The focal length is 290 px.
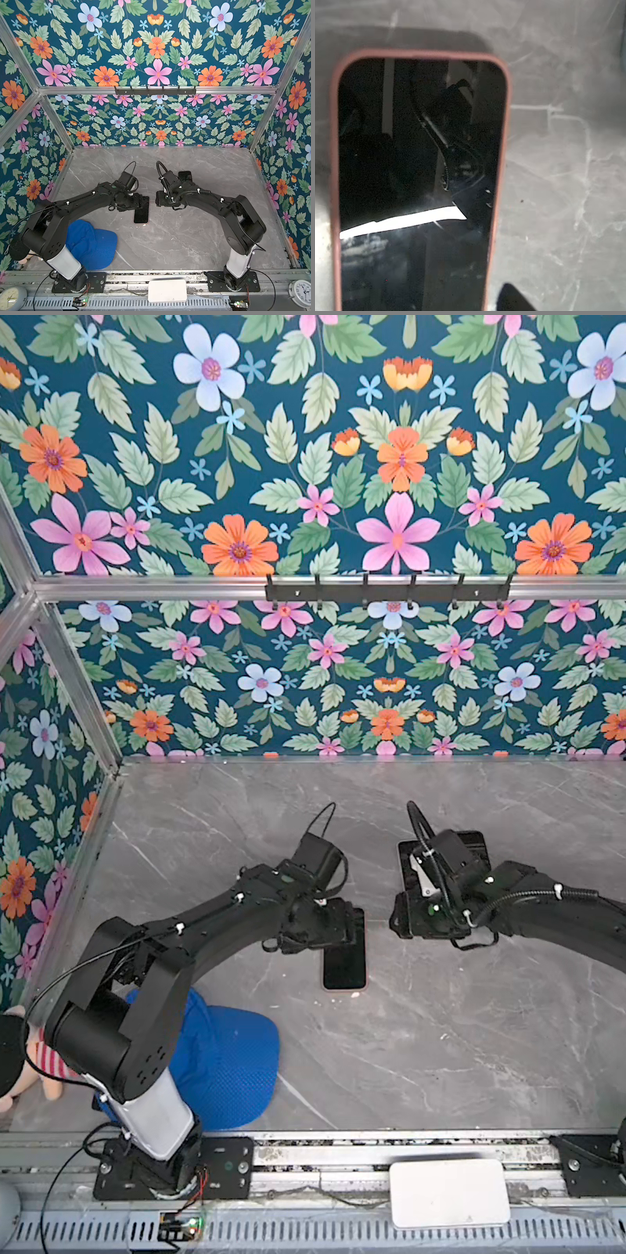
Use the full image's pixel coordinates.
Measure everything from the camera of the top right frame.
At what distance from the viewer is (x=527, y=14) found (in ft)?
0.451

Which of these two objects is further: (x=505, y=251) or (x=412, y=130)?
(x=505, y=251)

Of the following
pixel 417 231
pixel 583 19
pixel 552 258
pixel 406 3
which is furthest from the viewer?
pixel 552 258

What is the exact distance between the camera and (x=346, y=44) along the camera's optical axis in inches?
3.98

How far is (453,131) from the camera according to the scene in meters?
0.125

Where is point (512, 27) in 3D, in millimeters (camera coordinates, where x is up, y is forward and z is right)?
(53, 135, 17)

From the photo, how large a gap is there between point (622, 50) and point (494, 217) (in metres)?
0.103

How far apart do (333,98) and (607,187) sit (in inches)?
6.34

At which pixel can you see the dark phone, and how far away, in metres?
[416,209], 0.128 metres

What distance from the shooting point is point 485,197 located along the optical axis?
143mm

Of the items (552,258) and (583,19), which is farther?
(552,258)

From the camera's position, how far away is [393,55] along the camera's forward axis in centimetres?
10.1

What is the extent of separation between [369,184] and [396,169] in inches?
0.49

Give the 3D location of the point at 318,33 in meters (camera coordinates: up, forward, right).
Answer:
(0.042, 0.095, -0.055)

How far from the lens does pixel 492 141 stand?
136 millimetres

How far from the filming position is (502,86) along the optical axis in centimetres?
13.0

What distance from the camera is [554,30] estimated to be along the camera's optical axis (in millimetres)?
147

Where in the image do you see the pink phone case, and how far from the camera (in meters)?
[333,187], 0.104 meters

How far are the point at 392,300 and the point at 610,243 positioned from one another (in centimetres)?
13.9
